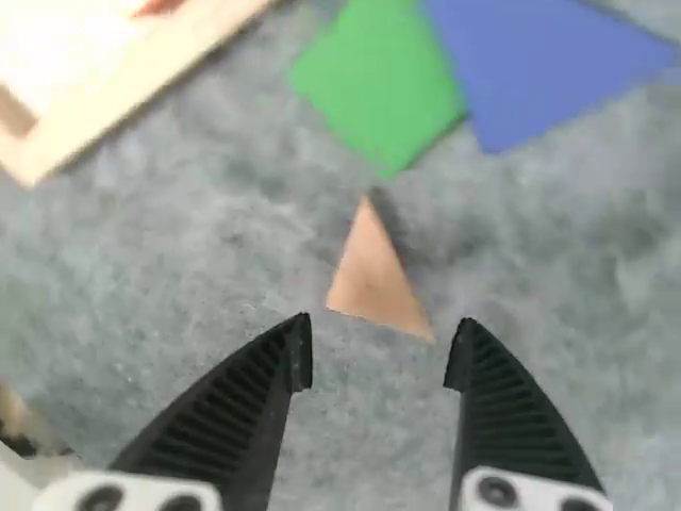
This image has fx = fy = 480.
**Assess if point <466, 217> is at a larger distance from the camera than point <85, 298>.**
Nope

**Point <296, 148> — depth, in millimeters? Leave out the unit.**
131

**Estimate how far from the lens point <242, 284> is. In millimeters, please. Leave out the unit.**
152

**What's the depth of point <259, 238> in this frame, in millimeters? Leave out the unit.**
144

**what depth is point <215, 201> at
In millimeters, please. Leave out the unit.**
140

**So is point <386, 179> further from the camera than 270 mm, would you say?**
Nope

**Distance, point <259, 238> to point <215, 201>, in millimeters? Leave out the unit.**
17

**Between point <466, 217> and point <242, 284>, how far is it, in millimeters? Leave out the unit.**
71

